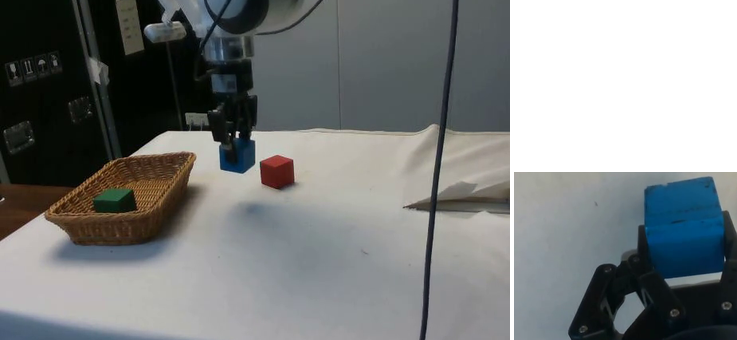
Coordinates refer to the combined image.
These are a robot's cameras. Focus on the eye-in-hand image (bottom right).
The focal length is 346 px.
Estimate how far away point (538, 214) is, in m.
0.357
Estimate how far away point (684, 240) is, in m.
0.198
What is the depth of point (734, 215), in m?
0.351
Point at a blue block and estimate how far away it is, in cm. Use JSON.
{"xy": [685, 227], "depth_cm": 19.7}
